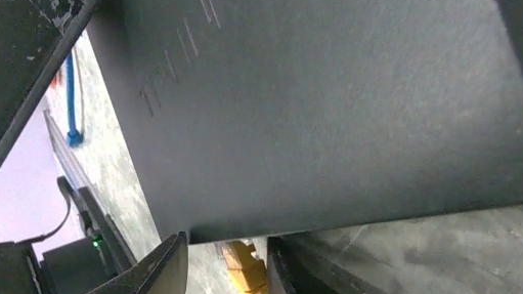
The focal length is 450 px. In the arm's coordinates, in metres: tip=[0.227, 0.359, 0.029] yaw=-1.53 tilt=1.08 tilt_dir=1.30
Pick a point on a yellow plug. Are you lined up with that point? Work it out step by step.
Yellow plug: pixel (248, 271)
Where the gripper would land if lowered straight down: (228, 242)
Offset right in the picture ~ 0.010 m
Offset up in the picture ~ -0.006 m
Picture right, in the arm's axes = (cos(yaw), sin(yaw)) = (cos(-1.53), sin(-1.53)) = (0.041, -0.999)
Picture up, in the arm's axes = (-sin(yaw), cos(yaw)) = (0.999, 0.041)
Move = offset right * picture right + offset up * picture up = 0.010 * (0.041, -0.999) + (-0.006) * (0.999, 0.041) = (-0.006, -0.010) m
New position = tip + move = (0.227, 0.359) + (-0.006, -0.010) = (0.221, 0.349) m
Length of the move = sqrt((-0.006)**2 + (-0.010)**2) = 0.012 m
Lined up (within 0.02 m)? 0.012 < 0.02, so yes
